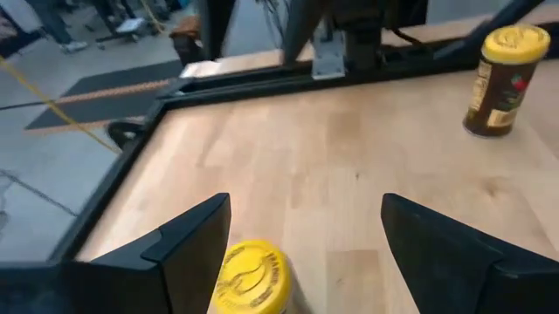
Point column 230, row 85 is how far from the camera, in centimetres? about 52.8 centimetres
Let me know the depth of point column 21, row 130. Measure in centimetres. about 269.1 centimetres
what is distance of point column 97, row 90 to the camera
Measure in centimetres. about 293.2 centimetres
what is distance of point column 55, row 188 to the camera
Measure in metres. about 1.917 metres
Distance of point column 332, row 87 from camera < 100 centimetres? yes
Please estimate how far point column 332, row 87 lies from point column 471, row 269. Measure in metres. about 0.416 metres
